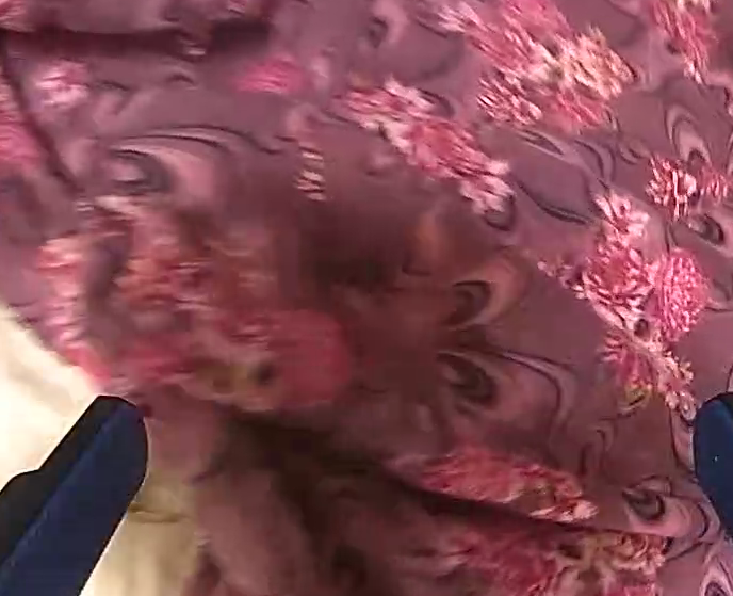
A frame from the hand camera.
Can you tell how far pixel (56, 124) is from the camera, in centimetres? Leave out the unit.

14.6

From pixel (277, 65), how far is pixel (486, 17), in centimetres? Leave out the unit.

6.1

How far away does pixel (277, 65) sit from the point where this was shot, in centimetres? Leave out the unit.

16.6

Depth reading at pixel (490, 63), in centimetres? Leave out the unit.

17.2

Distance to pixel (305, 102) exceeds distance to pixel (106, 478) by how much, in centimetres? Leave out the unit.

6.6

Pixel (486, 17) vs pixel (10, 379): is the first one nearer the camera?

no

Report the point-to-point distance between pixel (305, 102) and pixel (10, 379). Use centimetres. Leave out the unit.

10.3

